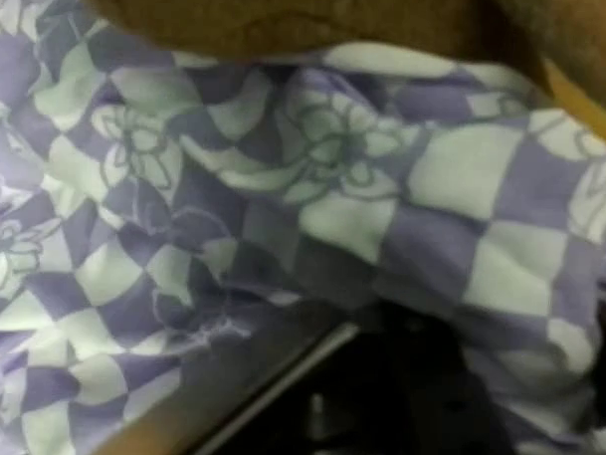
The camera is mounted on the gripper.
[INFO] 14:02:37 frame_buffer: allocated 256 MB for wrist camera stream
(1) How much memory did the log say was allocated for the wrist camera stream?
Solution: The log says 256 MB was allocated.
(2) Say the depth of the cloth at (x=486, y=248). Give it in millimeters. Return JSON.
Solution: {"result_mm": 115}
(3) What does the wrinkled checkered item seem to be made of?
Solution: Soft, thin fabric
(4) Straight-line distance, the cloth at (x=486, y=248) to the spot at pixel (x=483, y=153)? Give it in millimeters. Return JSON.
Solution: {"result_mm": 15}
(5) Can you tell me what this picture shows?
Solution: A blurry close-up of crumpled purple and white checkered cloth with a flower print, with a dark gripper-like shape at the bottom and a brownish surface at the top.
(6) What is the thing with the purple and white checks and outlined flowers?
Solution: A piece of patterned fabric
